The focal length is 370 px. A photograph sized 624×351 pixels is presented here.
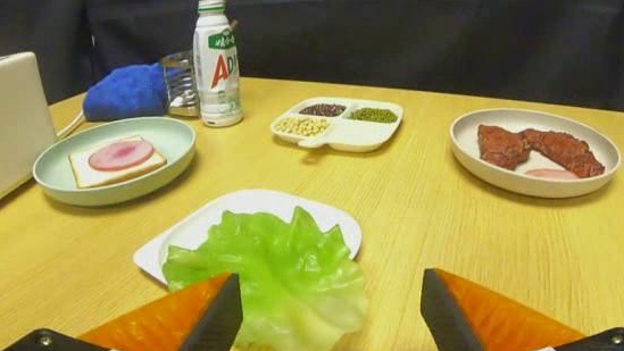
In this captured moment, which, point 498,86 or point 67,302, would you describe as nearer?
point 67,302

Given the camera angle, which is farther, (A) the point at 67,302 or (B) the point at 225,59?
(B) the point at 225,59

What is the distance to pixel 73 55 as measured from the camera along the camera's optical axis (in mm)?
887

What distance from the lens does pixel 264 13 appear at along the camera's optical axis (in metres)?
0.747

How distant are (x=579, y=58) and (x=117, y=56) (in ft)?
3.962

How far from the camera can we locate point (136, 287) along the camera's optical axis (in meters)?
0.226

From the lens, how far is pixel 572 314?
16.6cm

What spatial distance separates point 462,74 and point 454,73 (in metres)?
0.016

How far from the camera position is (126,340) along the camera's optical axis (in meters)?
0.084

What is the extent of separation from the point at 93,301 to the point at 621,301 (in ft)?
1.117

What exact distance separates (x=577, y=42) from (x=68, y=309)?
825 mm

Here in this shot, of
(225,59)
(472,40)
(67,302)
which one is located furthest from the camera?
(472,40)

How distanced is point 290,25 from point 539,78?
532 millimetres

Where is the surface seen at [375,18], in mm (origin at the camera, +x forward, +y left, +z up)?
(668, -124, 354)

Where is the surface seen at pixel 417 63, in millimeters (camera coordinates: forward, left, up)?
(681, -208, 252)

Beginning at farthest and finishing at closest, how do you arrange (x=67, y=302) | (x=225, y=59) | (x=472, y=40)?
(x=472, y=40), (x=225, y=59), (x=67, y=302)

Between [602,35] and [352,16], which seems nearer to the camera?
[602,35]

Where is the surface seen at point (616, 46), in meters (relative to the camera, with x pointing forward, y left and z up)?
(0.477, -0.565, 0.256)

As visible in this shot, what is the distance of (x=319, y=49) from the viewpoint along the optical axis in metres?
0.745

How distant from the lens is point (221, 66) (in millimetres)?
448

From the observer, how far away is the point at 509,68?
0.612 m

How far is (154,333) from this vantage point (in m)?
0.091

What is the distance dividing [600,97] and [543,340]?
0.701m
